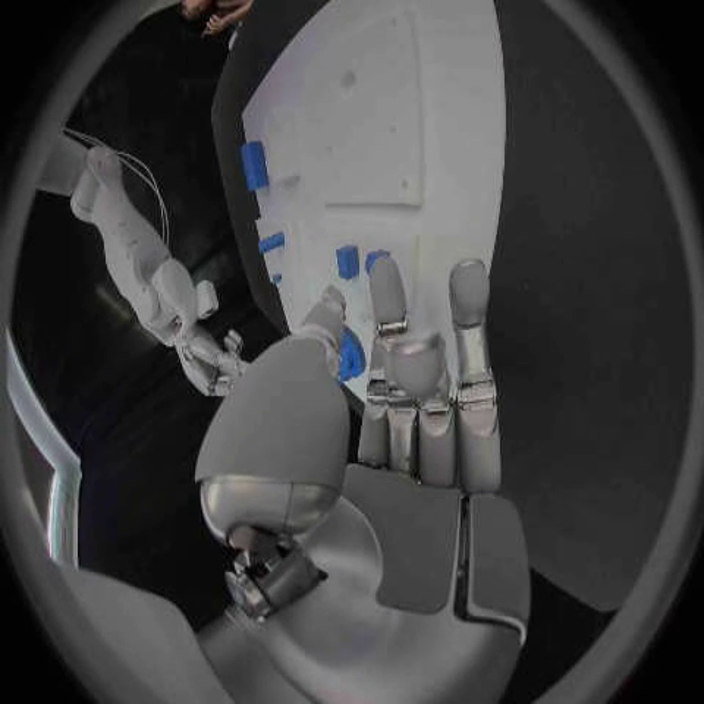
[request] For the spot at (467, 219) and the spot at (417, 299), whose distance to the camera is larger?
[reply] The spot at (417, 299)
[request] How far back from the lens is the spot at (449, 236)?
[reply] 0.118 metres
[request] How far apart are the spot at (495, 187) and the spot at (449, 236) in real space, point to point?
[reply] 0.042 metres
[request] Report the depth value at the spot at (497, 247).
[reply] 0.097 metres
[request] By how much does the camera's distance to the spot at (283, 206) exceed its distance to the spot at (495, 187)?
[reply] 0.174 metres
